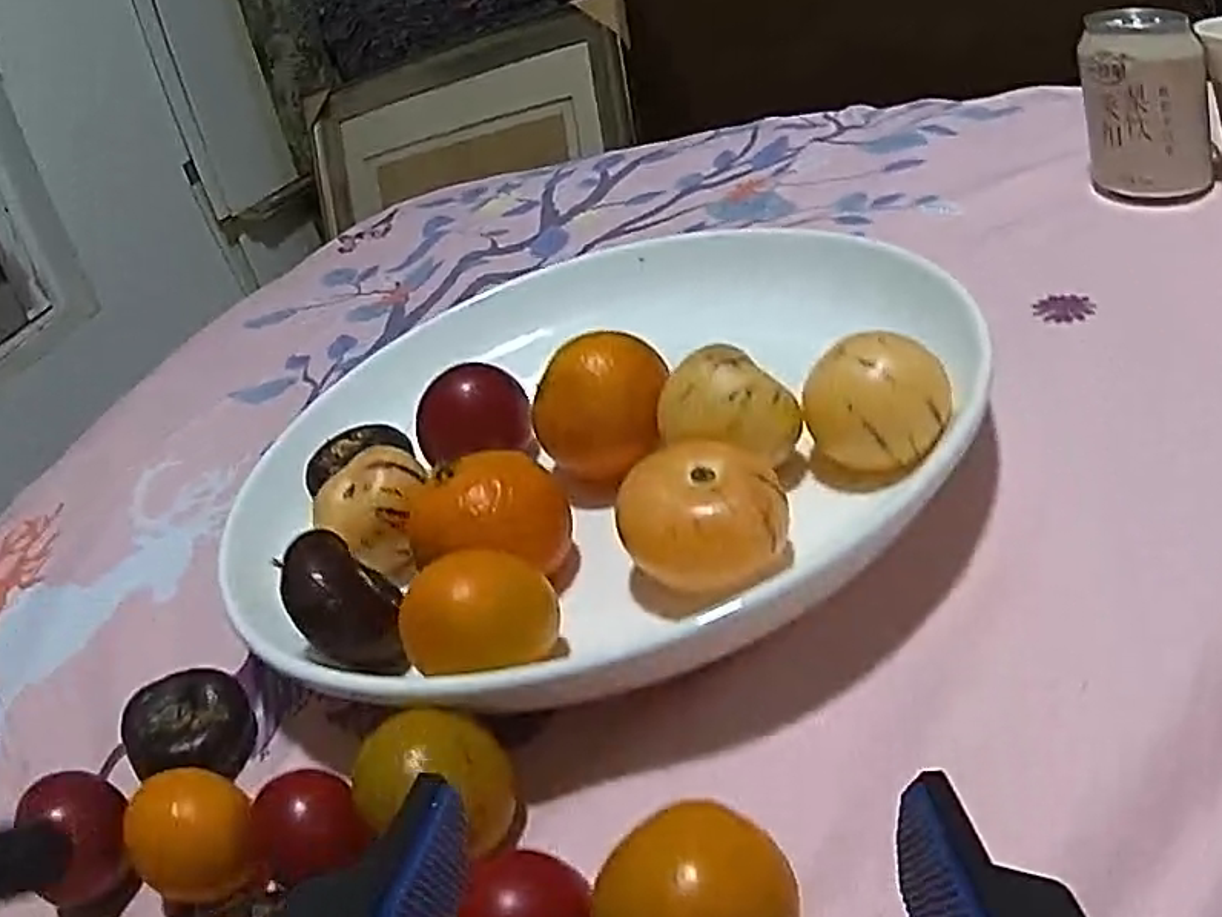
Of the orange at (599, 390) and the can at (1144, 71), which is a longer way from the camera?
The can.
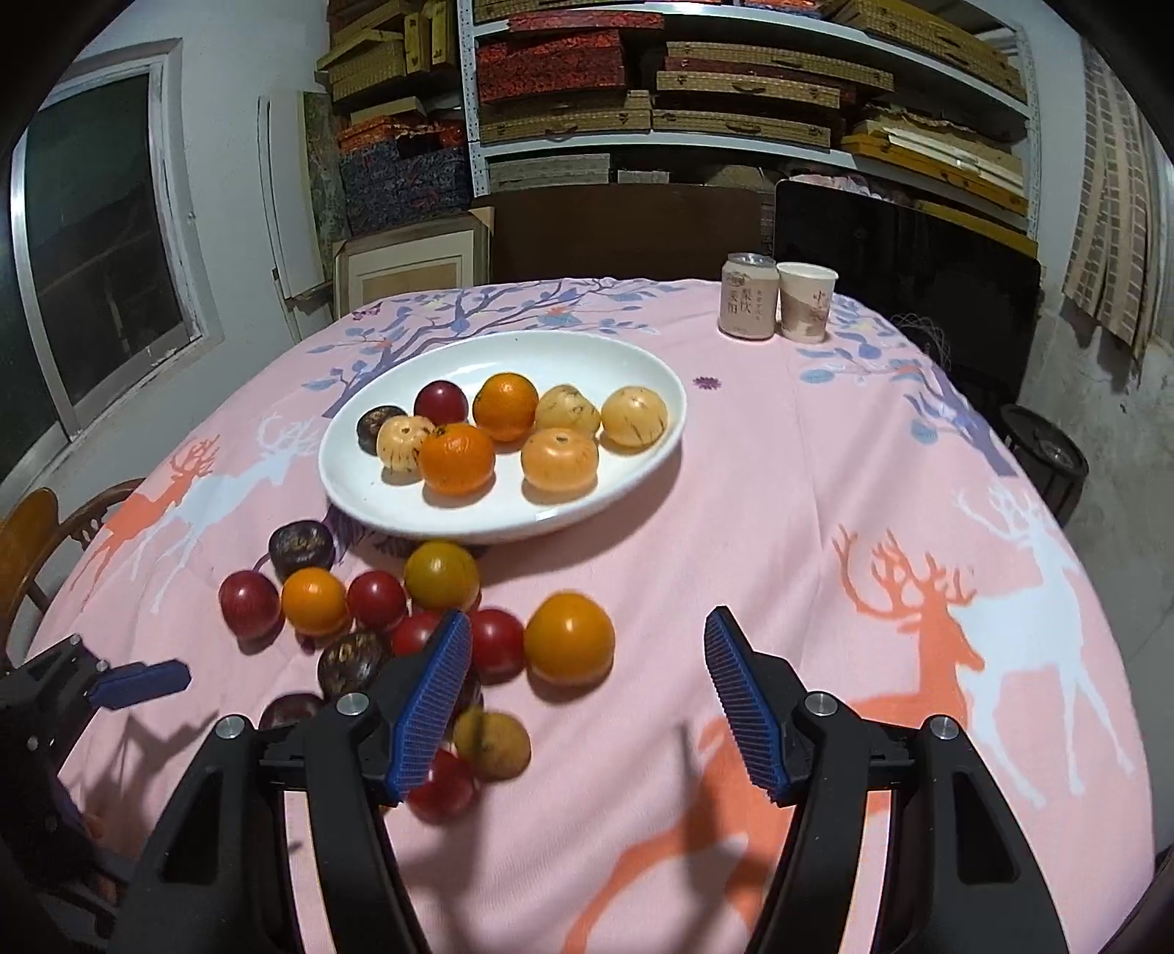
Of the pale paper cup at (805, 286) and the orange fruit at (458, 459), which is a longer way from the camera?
The pale paper cup.
